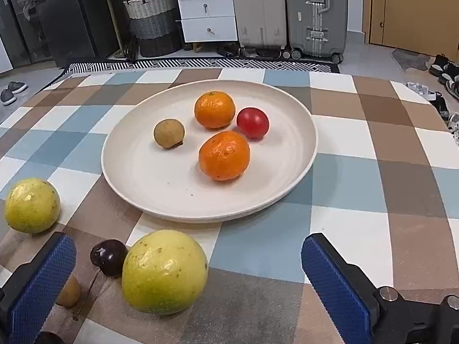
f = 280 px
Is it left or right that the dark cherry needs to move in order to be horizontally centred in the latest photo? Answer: right
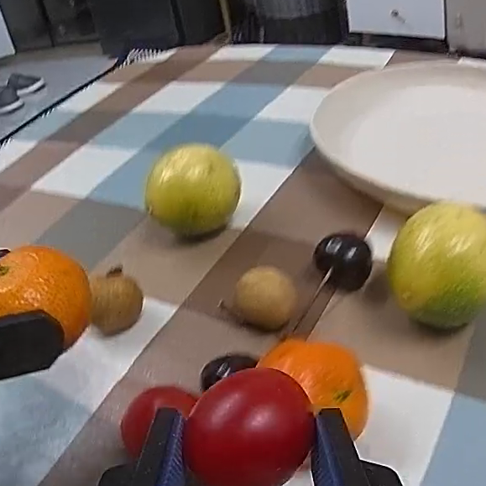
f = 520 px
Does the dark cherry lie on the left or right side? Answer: right
